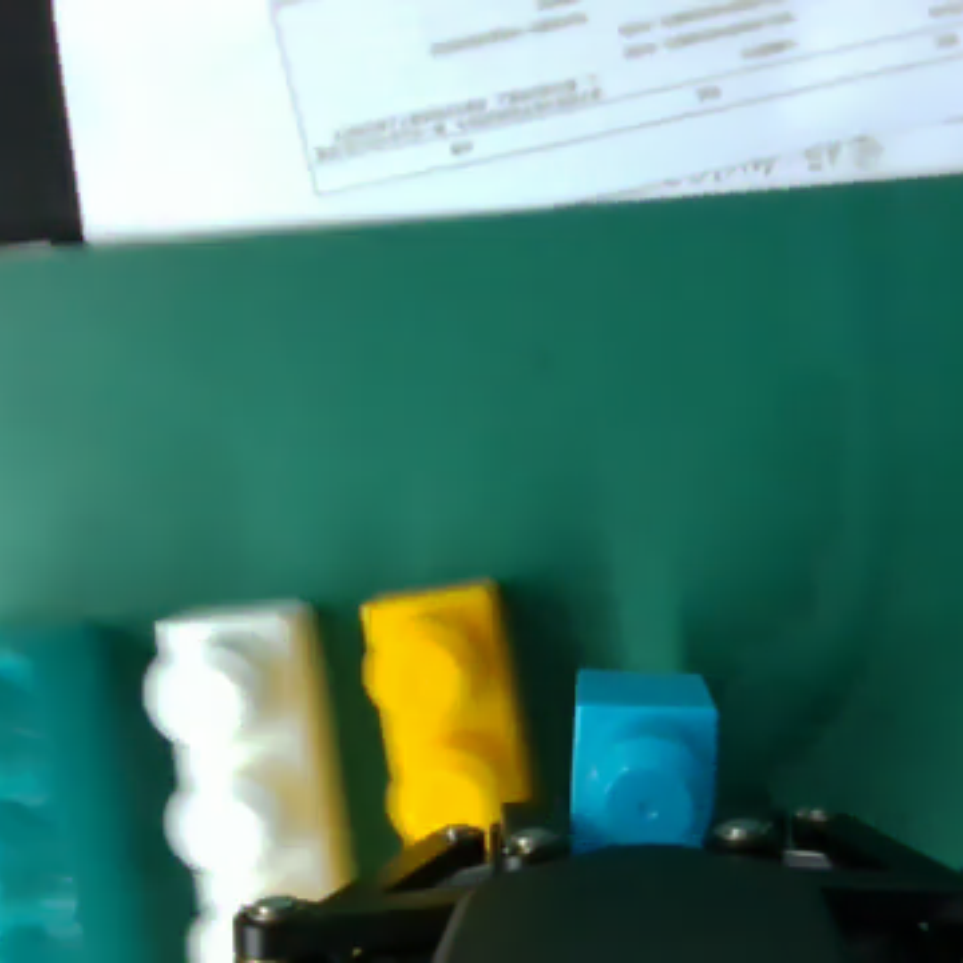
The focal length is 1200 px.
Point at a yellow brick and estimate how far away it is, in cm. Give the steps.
Position in the image: (440, 710)
Edge pixels: (381, 723), (520, 697)
Size in pixels = sqrt((520 - 381)^2 + (723 - 697)^2) = 141 px
Actual size ≈ 3.6 cm
Depth = focal length * actual size / size in pixels = 1200 * 3.6 / 141 = 30.6 cm
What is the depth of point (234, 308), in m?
0.32
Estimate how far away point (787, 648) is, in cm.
33.0
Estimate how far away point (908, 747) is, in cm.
33.4
